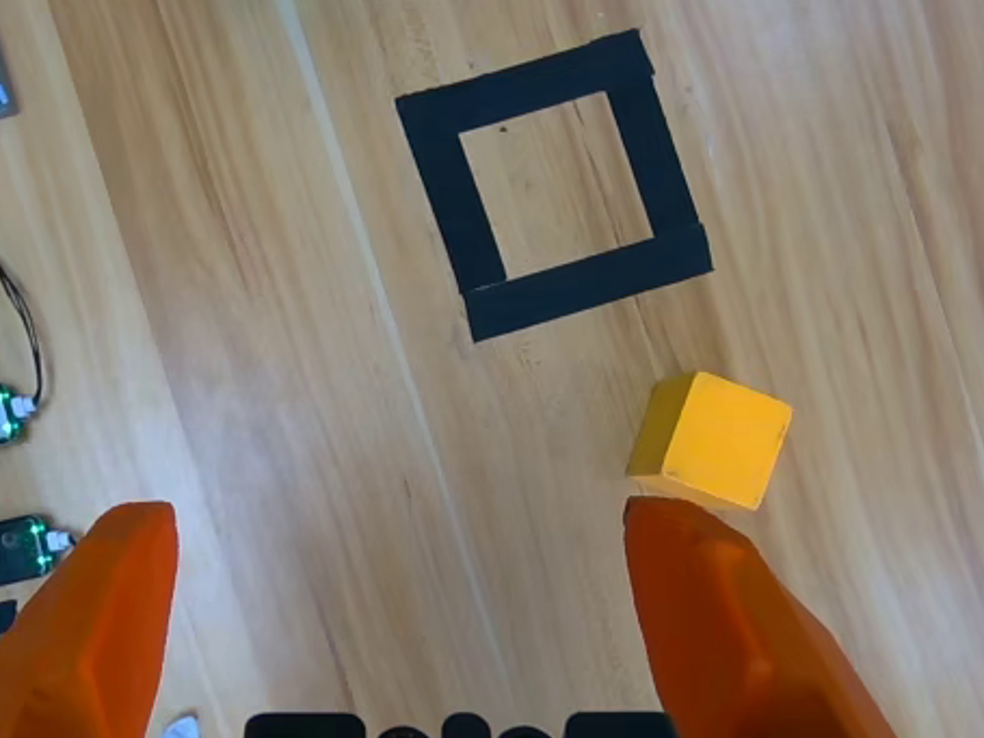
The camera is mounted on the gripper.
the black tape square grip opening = 10.2 cm
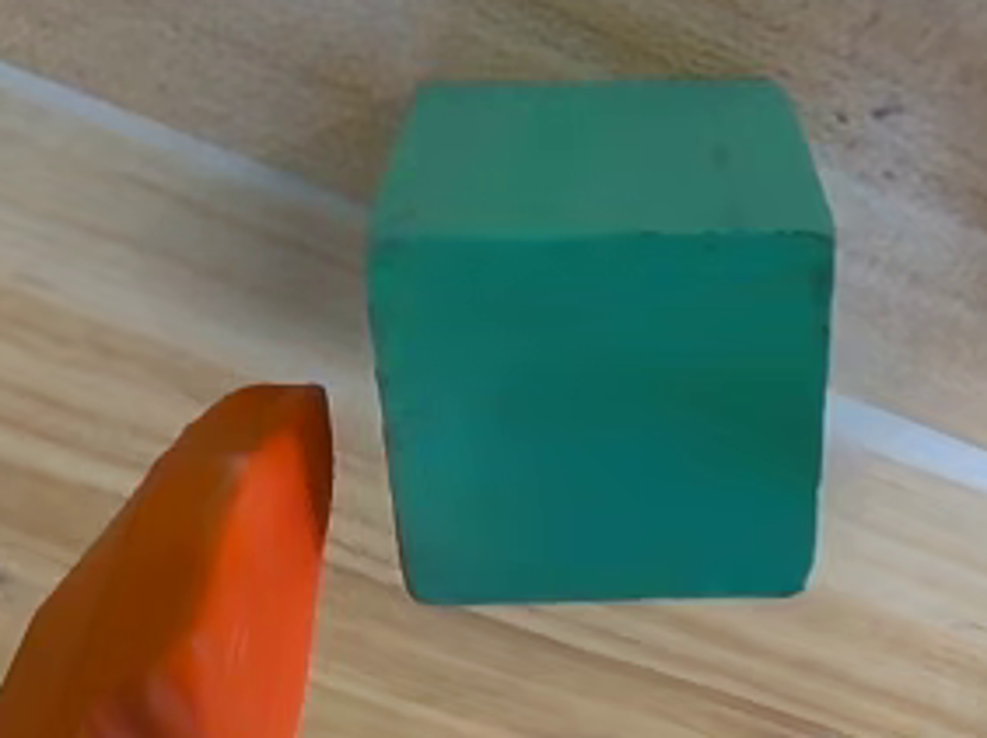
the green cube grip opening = 4.0 cm
